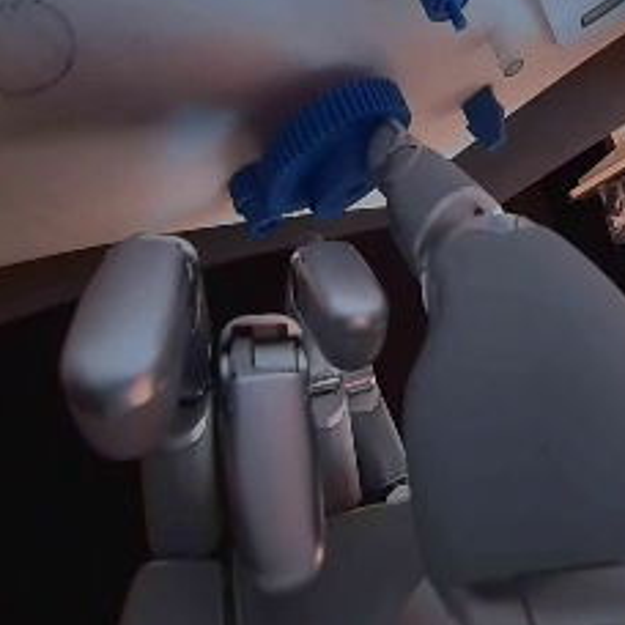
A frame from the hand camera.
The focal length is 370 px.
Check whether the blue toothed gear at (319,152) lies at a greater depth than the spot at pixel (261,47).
Yep.
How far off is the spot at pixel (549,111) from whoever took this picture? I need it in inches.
~9.4 in.
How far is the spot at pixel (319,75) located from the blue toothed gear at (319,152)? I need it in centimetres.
~2.1 cm.
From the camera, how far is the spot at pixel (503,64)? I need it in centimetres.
~11.5 cm.
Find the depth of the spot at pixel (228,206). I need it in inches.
~6.9 in.
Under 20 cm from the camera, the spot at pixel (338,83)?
Yep.
